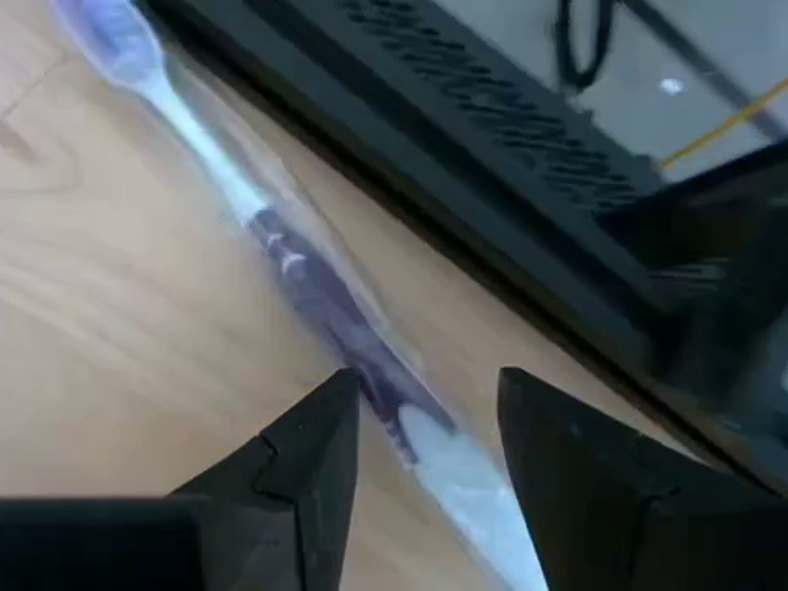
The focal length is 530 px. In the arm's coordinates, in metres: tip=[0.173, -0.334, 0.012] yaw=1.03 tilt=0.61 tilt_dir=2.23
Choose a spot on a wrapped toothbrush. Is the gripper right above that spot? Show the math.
Wrapped toothbrush: pixel (316, 296)
Where the gripper would land: (414, 388)
Error right in the image ≈ -0.022 m
Error up in the image ≈ 0.019 m
Image right, in the arm's axes = (cos(yaw), sin(yaw)) = (cos(1.03), sin(1.03)) = (0.515, 0.857)
Image up, in the arm's axes = (-sin(yaw), cos(yaw)) = (-0.857, 0.515)
Move = error right * image right + error up * image up = -0.022 * (0.515, 0.857) + 0.019 * (-0.857, 0.515) = (-0.028, -0.009) m
New position = tip + move = (0.173, -0.334) + (-0.028, -0.009) = (0.145, -0.343) m
Distance to move = sqrt((-0.028)^2 + (-0.009)^2) = 0.029 m
Lined up (within 0.02 m)? 0.029 >= 0.02, so no
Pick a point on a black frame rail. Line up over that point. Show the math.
Black frame rail: pixel (506, 148)
Where the gripper would land: (414, 388)
Error right in the image ≈ 0.018 m
Error up in the image ≈ 0.053 m
Image right, in the arm's axes = (cos(yaw), sin(yaw)) = (cos(1.03), sin(1.03)) = (0.515, 0.857)
Image up, in the arm's axes = (-sin(yaw), cos(yaw)) = (-0.857, 0.515)
Move = error right * image right + error up * image up = 0.018 * (0.515, 0.857) + 0.053 * (-0.857, 0.515) = (-0.036, 0.043) m
New position = tip + move = (0.173, -0.334) + (-0.036, 0.043) = (0.137, -0.291) m
Distance to move = sqrt((-0.036)^2 + 0.043^2) = 0.056 m
Lined up to begin with (within 0.02 m)? 0.056 >= 0.02, so no
